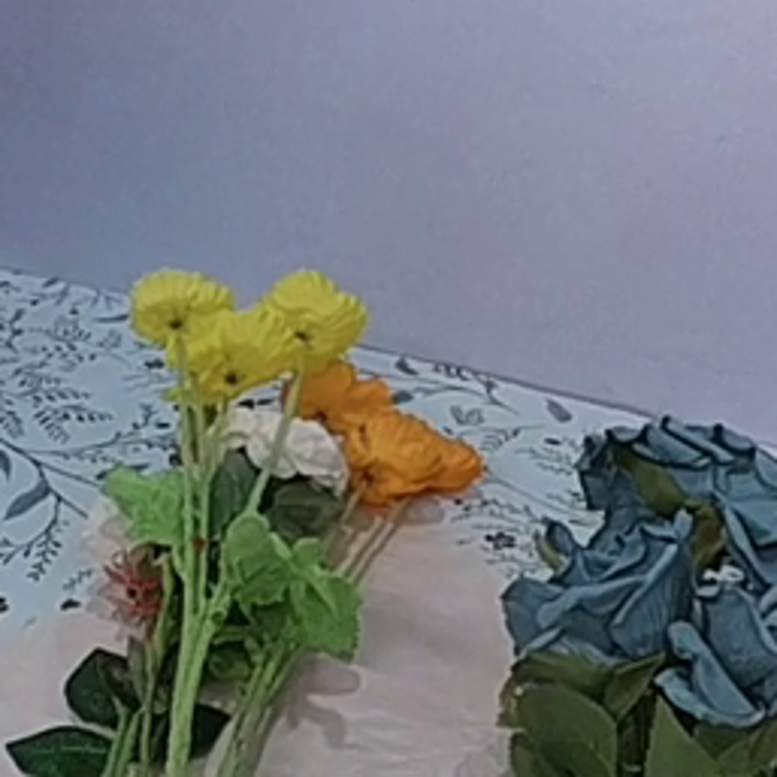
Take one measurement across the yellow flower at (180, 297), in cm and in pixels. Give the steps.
Physical span ≈ 4.4 cm
Opposite edges: (134, 329), (209, 278)
Span in the image = √((209 - 134)² + (329 - 278)²) = 91 px
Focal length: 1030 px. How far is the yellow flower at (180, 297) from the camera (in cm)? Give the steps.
Distance from the camera = focal length · physical span / span in the image = 1030 · 4.4 / 91 = 49.8 cm
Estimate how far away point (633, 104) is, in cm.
52.3
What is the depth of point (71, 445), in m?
0.576
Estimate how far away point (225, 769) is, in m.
0.342
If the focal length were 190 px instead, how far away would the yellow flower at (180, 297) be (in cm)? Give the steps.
Distance from the camera = focal length · physical span / span in the image = 190 · 4.4 / 91 = 9.2 cm
